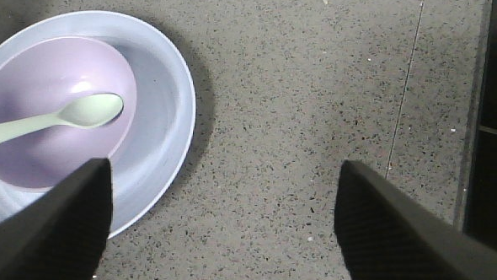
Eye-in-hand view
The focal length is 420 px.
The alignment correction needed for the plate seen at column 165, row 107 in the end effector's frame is 5.3 cm to the left and 8.0 cm down.
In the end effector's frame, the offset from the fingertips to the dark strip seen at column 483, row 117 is 20.8 cm to the right, 7.5 cm down and 20.5 cm forward.
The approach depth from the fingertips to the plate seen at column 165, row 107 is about 23.6 cm.
